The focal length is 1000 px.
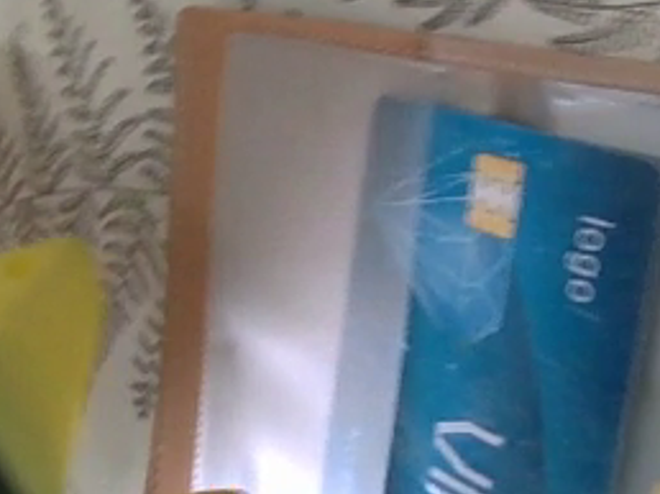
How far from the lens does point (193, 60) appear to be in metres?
0.206

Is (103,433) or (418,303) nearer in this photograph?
(418,303)

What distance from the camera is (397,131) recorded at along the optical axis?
0.542 ft

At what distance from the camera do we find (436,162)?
0.156m

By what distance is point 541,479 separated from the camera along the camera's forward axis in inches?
5.63

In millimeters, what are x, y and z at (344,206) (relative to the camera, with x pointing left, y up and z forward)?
(-3, 7, 178)

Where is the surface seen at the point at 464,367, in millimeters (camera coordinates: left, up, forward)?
(-20, -18, 152)

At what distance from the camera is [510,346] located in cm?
14.6

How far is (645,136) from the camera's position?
135mm

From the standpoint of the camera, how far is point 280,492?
19.5 centimetres

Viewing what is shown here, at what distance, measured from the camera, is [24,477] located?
0.152 m

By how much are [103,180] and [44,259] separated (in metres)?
0.073

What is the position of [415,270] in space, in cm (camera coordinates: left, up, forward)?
(-1.4, -0.4, 16.0)

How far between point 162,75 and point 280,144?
4.0 centimetres

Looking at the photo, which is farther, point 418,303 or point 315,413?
point 315,413

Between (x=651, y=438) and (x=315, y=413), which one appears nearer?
(x=651, y=438)

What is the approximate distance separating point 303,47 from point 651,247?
81 mm

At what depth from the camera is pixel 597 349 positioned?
0.135m

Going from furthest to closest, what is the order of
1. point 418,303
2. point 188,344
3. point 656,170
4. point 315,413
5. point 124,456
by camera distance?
point 124,456 → point 188,344 → point 315,413 → point 418,303 → point 656,170

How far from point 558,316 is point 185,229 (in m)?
0.096

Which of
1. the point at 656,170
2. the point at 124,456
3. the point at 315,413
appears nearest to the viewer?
the point at 656,170

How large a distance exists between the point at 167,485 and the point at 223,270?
0.051 meters

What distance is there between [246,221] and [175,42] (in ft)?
0.140
